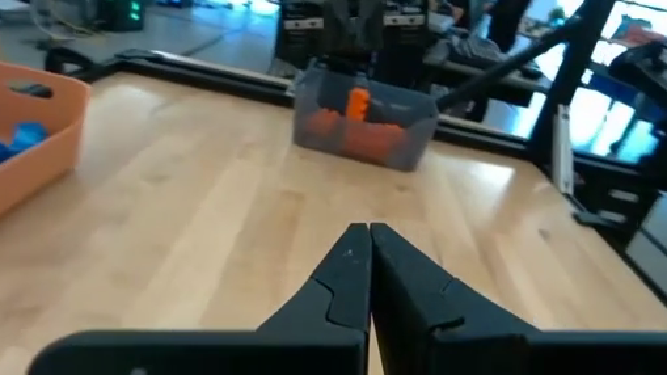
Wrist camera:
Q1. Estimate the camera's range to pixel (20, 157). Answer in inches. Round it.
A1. 12 inches.

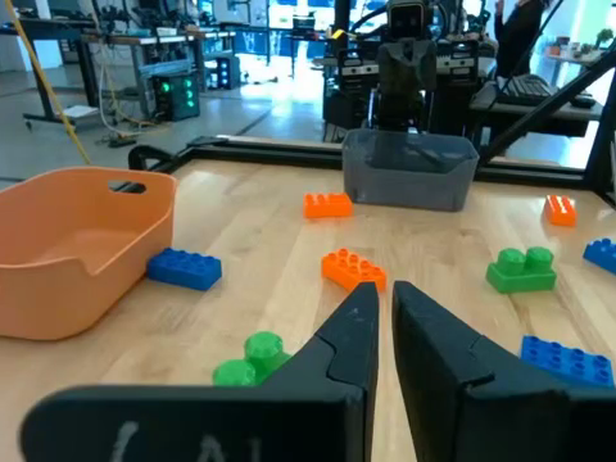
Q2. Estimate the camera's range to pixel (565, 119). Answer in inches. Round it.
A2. 39 inches.

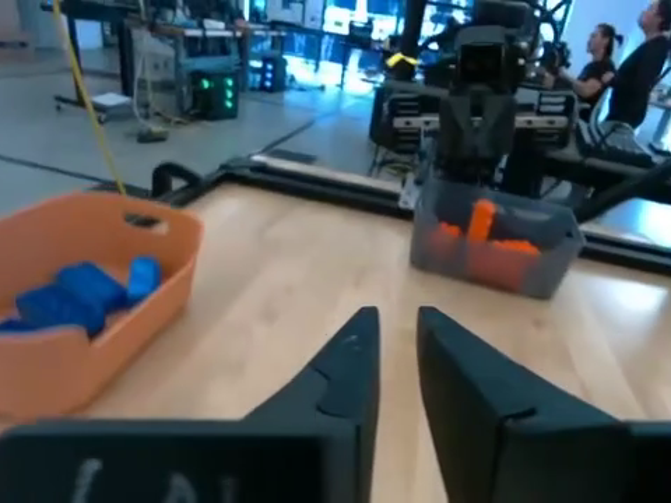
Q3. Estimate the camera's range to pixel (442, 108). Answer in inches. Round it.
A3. 18 inches.

